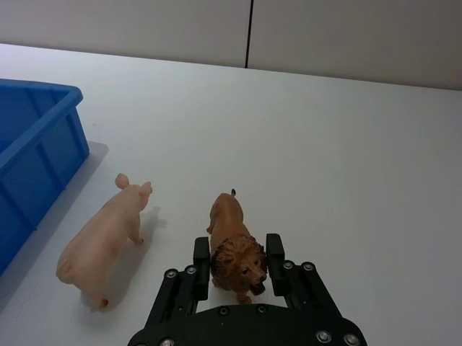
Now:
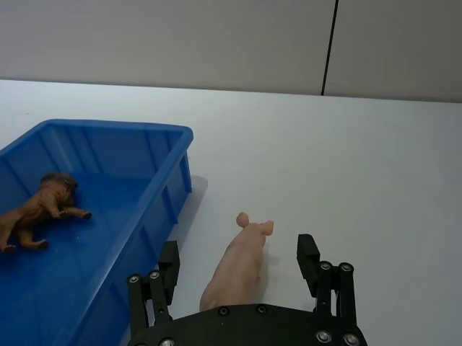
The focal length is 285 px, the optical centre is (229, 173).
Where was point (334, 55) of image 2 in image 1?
[255, 27]
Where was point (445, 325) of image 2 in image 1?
hidden
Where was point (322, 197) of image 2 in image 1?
[223, 164]
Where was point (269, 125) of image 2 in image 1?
[185, 94]
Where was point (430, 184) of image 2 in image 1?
[326, 152]
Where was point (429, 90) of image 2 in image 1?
[342, 68]
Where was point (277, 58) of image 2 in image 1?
[199, 26]
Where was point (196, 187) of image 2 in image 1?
[94, 153]
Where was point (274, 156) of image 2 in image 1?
[184, 125]
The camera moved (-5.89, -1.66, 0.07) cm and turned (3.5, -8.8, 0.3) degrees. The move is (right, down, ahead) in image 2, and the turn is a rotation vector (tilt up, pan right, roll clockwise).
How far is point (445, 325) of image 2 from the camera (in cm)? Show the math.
Match in image 1: hidden, so can't triangulate
Depth ≈ 19.9 cm
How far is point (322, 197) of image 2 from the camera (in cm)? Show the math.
Match in image 1: (223, 164)
Lens distortion: small
Corrected for the turn = (223, 164) rotated by (-3.5, 8.8, -0.3) degrees = (267, 181)
Parallax in x = 267 − 322 = -55 px
Pixels from centre = 267 − 229 = 38 px
Depth = (focal length × move right − pixels from centre × move ahead) / parallax = (285 × (-5.89) − 38 × 0.07) / (-55) = (-1678.65 − 2.66) / (-55) = -1681.31 / (-55) = 30.6 cm
